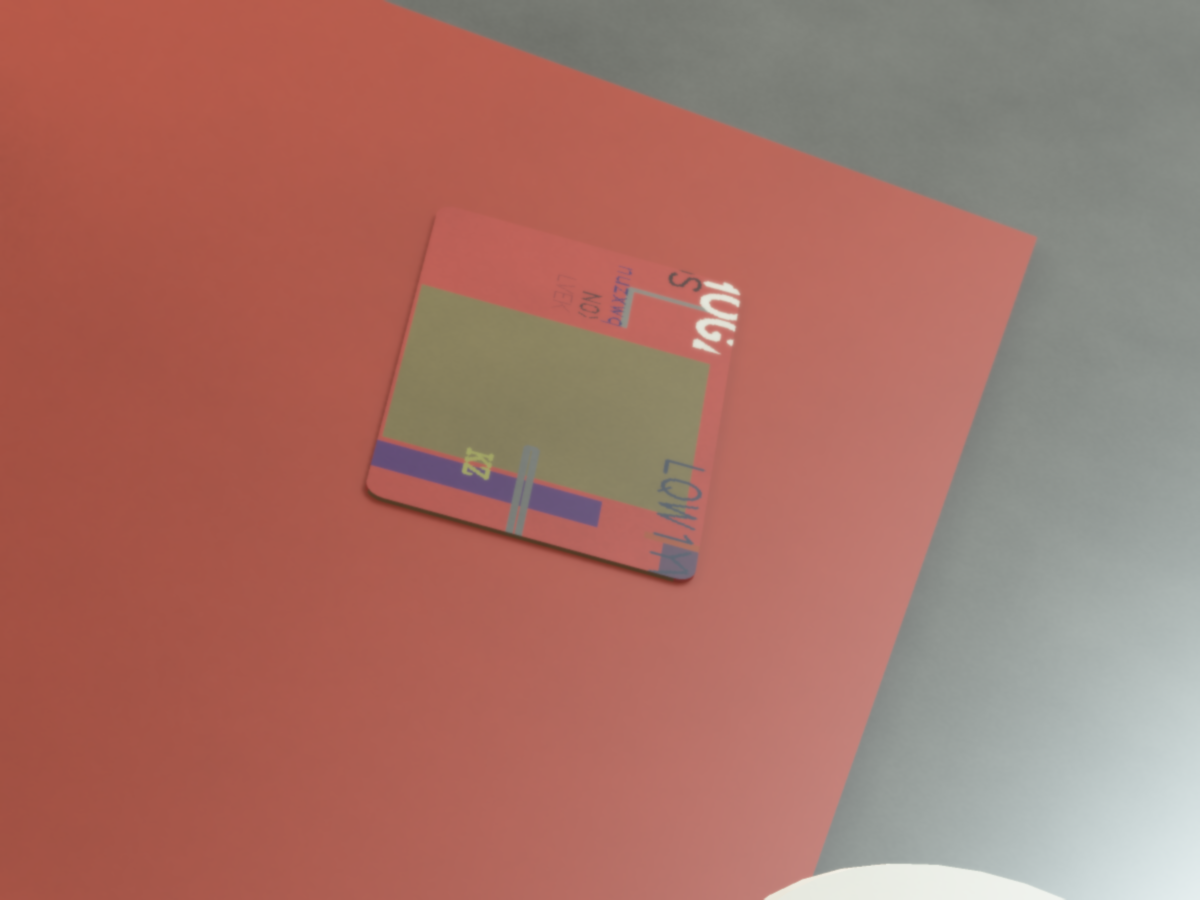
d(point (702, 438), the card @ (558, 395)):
2.5 cm.
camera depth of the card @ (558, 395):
80.1 cm.
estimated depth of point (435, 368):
79.9 cm.
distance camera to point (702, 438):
80.2 cm.
